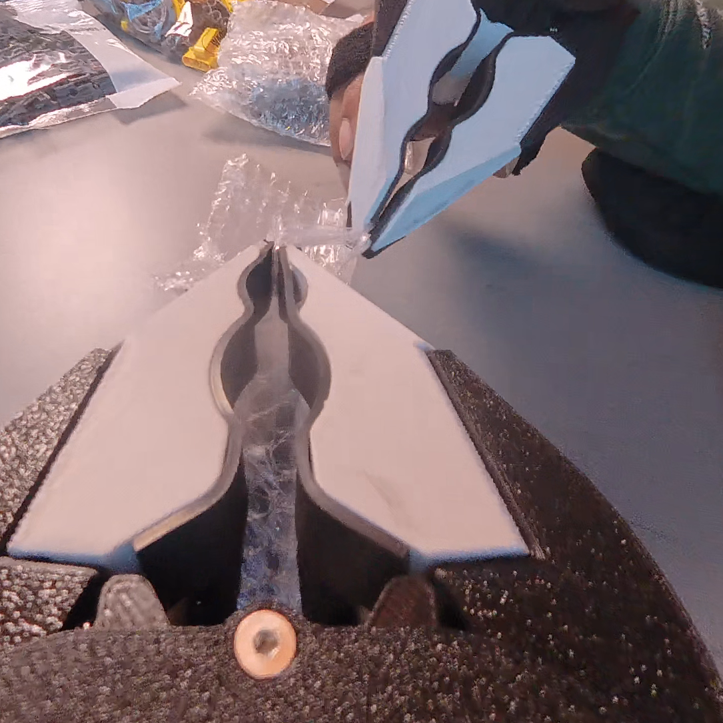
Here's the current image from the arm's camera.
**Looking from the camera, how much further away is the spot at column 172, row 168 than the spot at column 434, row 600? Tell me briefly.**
Roughly 242 mm.

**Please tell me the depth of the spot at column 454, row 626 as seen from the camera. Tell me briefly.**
Depth: 65 mm.

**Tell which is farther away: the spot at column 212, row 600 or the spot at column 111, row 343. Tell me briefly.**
The spot at column 111, row 343 is further.

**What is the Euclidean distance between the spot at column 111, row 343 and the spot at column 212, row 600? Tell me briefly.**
Approximately 120 mm.

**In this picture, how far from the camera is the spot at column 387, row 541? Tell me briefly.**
It's about 70 mm away.

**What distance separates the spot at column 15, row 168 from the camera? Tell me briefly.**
Depth: 276 mm.

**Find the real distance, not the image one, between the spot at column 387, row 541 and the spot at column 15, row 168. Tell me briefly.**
It comes to 322 mm.

